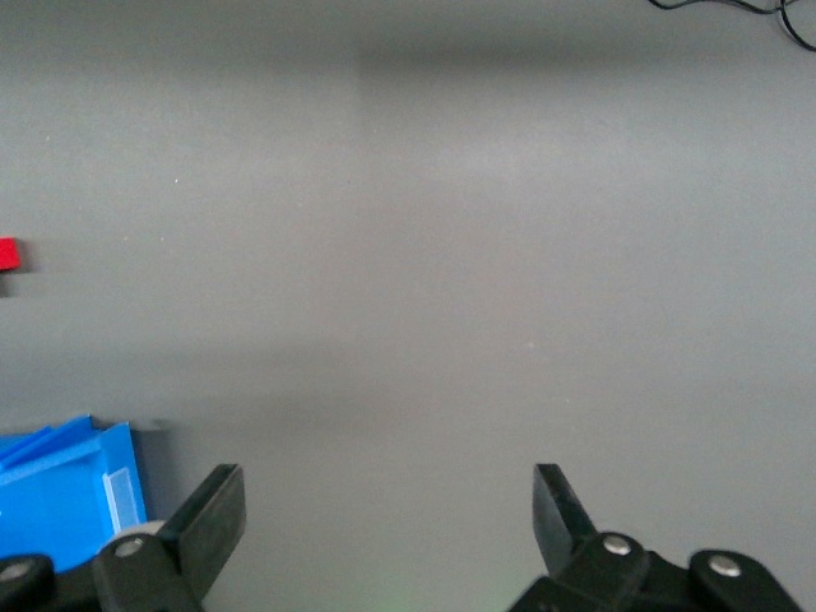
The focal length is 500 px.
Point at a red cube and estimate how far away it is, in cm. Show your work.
Pixel: (7, 255)
Edges: (10, 237), (10, 270)
Size in the image = 270 - 237 = 33 px
True size ≈ 3.9 cm
Depth = focal length × true size / size in the image = 500 × 3.9 / 33 = 59.1 cm
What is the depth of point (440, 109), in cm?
54.7
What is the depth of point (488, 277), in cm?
58.4
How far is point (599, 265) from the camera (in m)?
0.58
